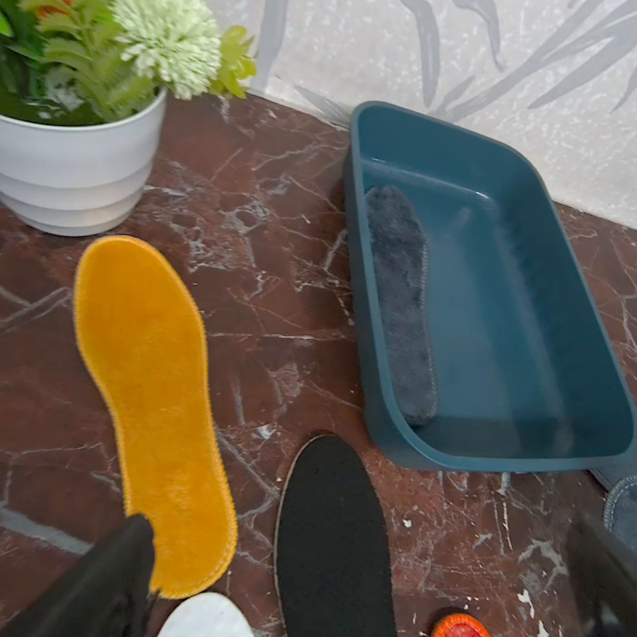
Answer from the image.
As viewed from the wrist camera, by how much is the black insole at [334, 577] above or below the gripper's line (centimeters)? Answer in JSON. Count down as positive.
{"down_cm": 19}
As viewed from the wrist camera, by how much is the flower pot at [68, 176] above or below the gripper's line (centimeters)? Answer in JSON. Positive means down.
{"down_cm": -3}
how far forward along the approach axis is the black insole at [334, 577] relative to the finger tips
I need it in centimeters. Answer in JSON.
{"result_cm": 11}
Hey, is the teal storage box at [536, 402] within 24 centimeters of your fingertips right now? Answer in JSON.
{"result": false}
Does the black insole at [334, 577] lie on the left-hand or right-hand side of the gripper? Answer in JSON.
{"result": "left"}
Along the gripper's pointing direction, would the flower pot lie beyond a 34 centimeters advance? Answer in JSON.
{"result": false}
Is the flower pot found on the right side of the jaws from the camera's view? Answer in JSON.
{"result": false}
